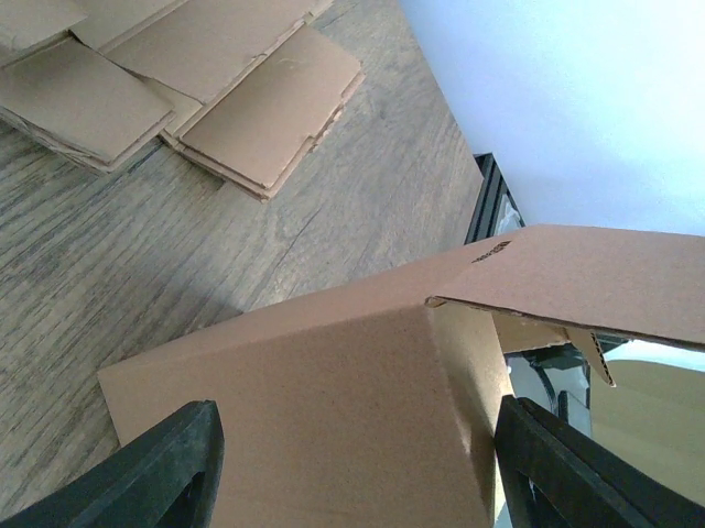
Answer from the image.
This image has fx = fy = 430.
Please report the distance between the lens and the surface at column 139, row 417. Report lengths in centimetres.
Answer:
17.7 centimetres
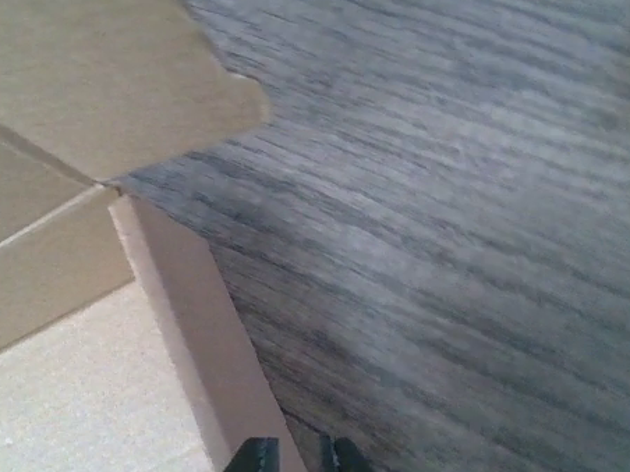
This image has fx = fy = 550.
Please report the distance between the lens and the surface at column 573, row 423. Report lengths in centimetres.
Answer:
14.2 centimetres
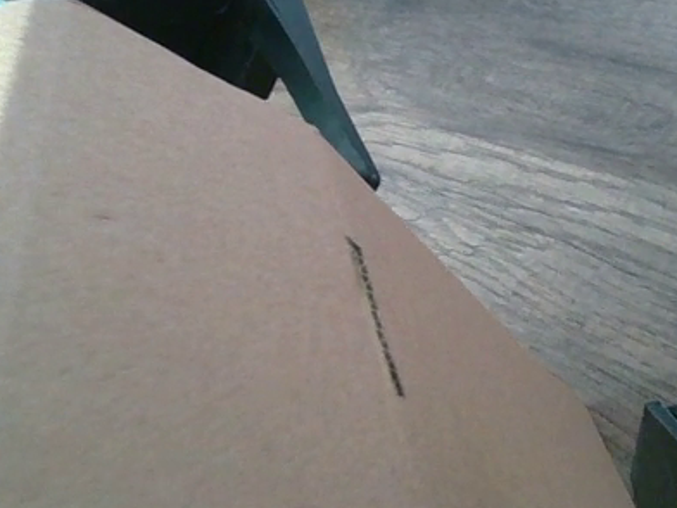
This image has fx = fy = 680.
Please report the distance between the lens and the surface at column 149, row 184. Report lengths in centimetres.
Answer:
8.7 centimetres
